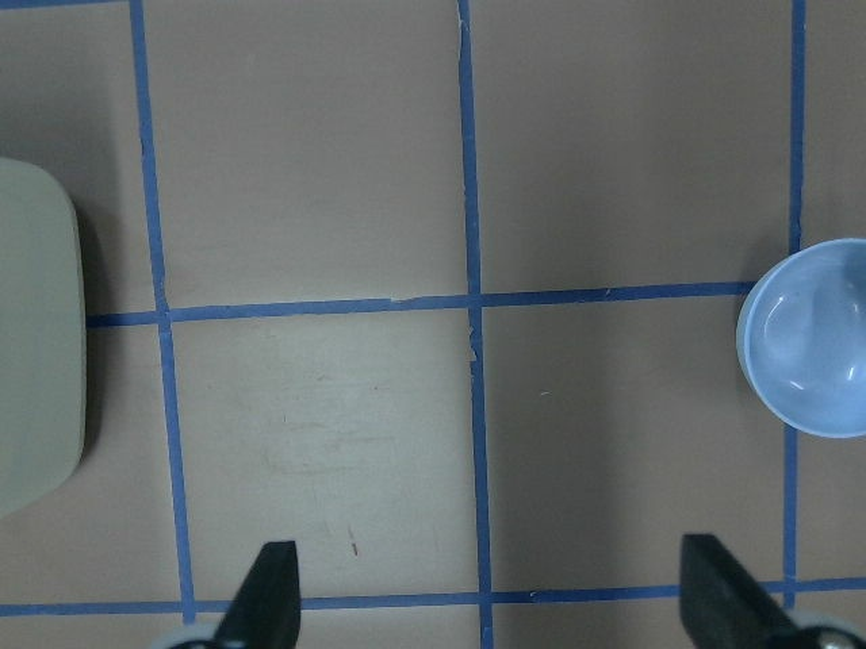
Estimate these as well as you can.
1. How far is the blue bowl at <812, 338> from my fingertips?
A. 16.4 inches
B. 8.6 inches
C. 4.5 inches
A
